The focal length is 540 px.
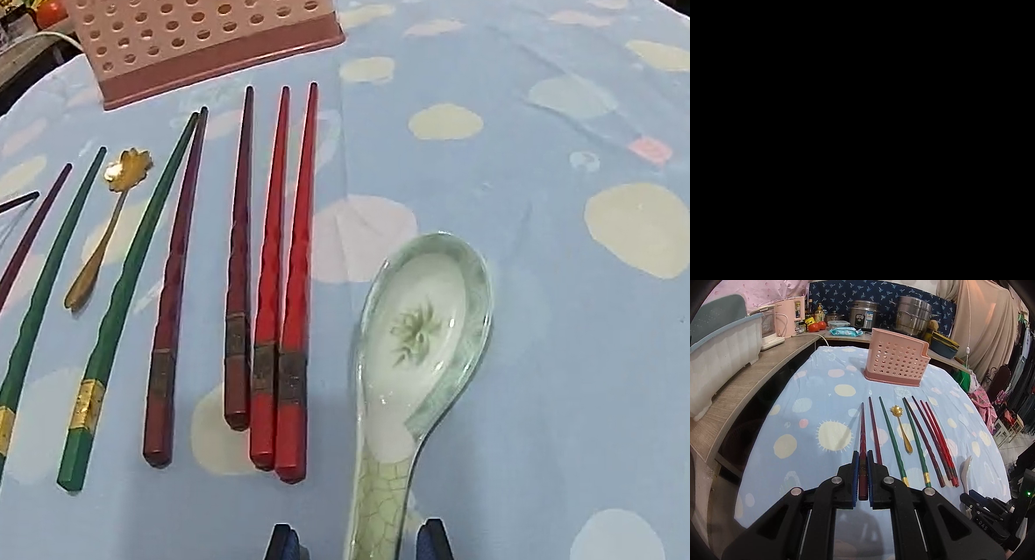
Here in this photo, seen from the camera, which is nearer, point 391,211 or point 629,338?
point 629,338

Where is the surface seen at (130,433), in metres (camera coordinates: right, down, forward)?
(-0.068, 0.046, 0.157)

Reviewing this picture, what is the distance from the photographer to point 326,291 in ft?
0.598

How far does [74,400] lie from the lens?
0.173m

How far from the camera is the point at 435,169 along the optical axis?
22.1 cm

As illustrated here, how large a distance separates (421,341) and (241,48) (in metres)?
0.299

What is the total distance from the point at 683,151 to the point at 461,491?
189mm

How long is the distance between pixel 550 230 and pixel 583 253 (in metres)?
0.016

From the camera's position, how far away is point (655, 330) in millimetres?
146

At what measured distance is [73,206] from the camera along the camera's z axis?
0.905ft

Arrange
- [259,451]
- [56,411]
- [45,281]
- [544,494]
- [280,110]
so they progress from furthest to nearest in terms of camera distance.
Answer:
1. [280,110]
2. [45,281]
3. [56,411]
4. [259,451]
5. [544,494]

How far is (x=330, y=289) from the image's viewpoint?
183 mm

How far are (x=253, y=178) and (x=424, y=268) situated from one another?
11.6 cm

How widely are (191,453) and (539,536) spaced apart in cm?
9.8

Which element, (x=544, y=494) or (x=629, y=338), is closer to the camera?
(x=544, y=494)

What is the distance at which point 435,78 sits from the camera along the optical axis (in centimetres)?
28.9

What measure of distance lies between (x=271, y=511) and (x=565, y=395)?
85 millimetres

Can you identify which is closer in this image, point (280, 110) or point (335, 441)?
point (335, 441)

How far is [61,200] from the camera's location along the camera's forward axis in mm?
291

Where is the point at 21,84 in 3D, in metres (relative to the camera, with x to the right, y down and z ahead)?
(-0.436, -0.297, 0.625)

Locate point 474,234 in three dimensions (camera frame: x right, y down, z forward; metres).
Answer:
(0.045, -0.017, 0.189)

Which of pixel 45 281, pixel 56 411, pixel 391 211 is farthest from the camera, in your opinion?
pixel 45 281

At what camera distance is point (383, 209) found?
0.208 metres
